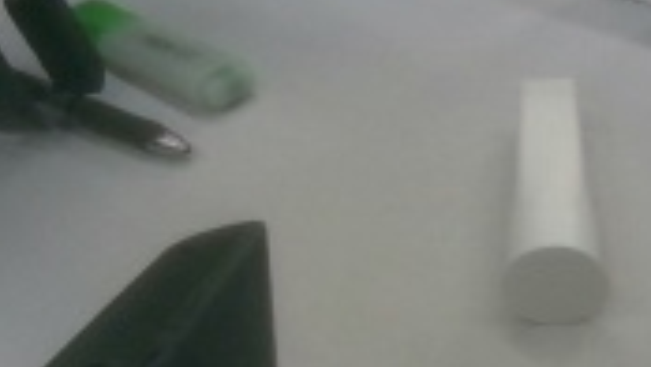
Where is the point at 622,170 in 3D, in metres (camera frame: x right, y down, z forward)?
(0.094, -0.004, 0.247)

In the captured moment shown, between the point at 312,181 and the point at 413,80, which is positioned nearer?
the point at 312,181

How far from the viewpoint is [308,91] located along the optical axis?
32.1cm

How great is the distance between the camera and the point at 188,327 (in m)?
0.075

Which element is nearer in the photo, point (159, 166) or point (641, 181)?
point (641, 181)

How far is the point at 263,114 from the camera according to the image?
0.316 meters

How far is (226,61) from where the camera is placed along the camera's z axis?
32.5 cm

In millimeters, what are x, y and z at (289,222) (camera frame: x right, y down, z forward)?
(-10, 12, 261)

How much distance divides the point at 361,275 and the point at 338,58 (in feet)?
0.421

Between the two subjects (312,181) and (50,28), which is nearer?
(312,181)

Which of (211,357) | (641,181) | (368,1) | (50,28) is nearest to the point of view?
(211,357)

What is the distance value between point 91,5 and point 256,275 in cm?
32.3

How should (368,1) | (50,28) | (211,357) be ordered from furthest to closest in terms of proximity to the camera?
(368,1), (50,28), (211,357)

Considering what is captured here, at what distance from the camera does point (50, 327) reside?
246 millimetres

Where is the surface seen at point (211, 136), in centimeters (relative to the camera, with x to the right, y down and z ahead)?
(-4.0, -1.7, 31.1)

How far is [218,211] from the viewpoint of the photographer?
0.273 meters

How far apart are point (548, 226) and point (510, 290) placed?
19mm

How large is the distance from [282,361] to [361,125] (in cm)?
10.7

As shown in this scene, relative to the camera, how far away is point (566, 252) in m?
0.190

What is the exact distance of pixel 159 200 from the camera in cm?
28.5

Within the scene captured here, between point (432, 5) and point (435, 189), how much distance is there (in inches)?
5.12

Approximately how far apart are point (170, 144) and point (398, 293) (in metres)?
0.115

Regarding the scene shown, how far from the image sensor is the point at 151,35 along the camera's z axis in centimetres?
35.4
